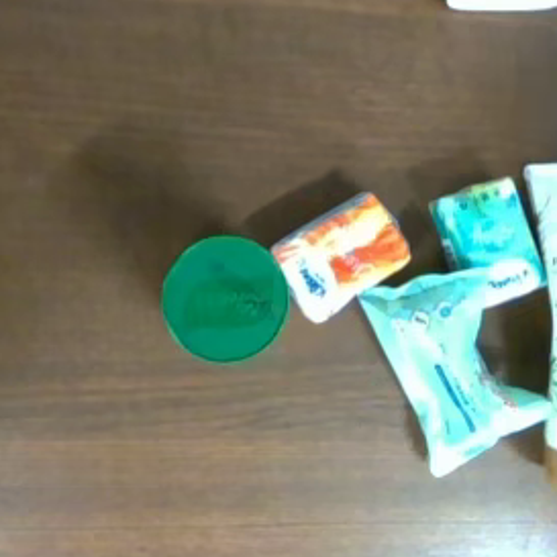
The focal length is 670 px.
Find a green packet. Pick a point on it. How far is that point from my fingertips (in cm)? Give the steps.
Where the fingertips would meet: pixel (286, 467), depth ≈ 9.5 cm
Green packet: pixel (474, 411), depth ≈ 39.9 cm
Ahead = object depth − fingertip depth = 39.9 − 9.5 = 30.4 cm
Right of the fingertips ≈ 11.0 cm
Down from the fingertips ≈ 7.4 cm
Total distance = √(ahead² + right² + down²) = √(30.4² + 11.0² + 7.4²) = 33.2 cm
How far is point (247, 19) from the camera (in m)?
0.433
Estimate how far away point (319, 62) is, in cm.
43.8
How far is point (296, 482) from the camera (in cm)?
42.5
